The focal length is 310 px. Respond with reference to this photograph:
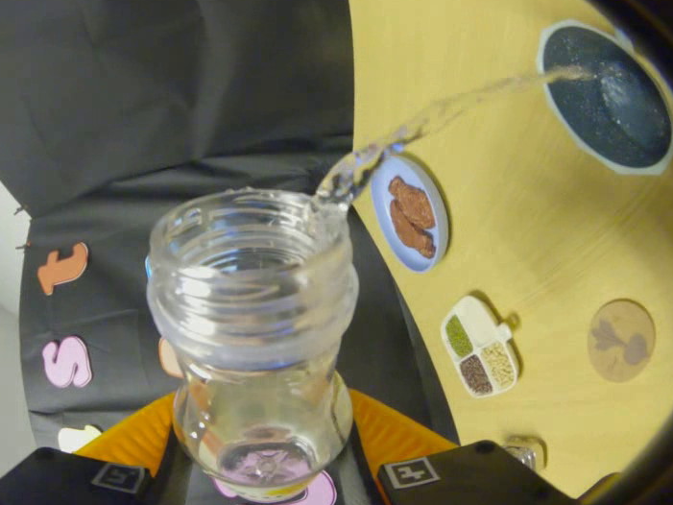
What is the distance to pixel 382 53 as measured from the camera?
34.3cm

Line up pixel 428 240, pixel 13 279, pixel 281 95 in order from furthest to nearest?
pixel 13 279
pixel 281 95
pixel 428 240

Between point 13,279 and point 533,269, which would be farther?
point 13,279

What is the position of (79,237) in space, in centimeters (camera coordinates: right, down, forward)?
(-93.4, -7.8, 87.5)

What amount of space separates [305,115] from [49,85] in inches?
32.95

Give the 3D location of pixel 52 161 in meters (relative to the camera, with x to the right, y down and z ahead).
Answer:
(-0.951, -0.392, 0.711)

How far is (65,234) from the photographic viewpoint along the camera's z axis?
876 millimetres

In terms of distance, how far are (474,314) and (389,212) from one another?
253 millimetres

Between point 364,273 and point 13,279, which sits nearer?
point 364,273

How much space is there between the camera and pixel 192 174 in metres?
0.948

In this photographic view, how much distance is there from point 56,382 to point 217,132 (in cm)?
109.9

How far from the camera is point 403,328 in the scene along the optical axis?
722 millimetres

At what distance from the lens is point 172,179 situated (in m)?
0.936

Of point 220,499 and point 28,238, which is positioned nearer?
point 220,499

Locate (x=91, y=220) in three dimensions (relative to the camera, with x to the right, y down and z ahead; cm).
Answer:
(-87.0, -15.0, 88.2)

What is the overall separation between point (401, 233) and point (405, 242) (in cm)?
1.8

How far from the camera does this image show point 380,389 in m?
0.657

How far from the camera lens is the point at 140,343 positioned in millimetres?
700

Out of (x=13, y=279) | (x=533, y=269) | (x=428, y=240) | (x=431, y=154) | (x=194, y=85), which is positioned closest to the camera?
(x=533, y=269)

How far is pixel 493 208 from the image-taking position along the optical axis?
306 mm

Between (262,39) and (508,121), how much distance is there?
2.458ft

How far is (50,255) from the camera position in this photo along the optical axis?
0.839m

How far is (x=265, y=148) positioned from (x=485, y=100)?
0.895m
